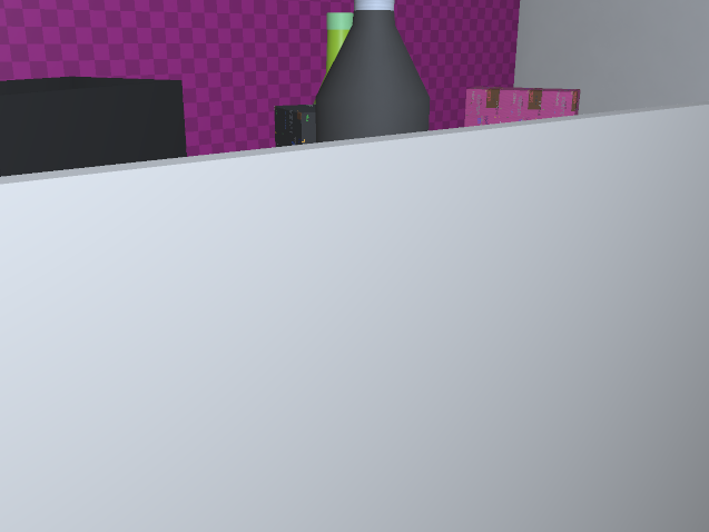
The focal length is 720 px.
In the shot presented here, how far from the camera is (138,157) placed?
2.985 ft

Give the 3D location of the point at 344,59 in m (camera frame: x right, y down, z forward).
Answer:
(-0.007, -0.151, 0.530)

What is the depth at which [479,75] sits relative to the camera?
2.031 meters

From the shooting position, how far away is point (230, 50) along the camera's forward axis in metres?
1.530

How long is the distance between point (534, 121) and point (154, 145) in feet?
1.750

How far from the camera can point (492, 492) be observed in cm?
66.8

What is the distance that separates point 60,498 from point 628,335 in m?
0.583

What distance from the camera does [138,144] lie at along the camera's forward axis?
0.907m

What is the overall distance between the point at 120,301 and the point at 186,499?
14.1cm

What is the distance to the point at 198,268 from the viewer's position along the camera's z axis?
1.354 ft

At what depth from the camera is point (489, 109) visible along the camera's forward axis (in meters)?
1.025

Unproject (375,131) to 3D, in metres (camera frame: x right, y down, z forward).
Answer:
(0.015, -0.097, 0.522)

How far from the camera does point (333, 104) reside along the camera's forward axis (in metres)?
0.527

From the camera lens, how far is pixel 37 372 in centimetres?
36.7

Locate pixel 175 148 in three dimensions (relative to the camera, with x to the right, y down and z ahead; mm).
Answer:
(-242, -159, 972)
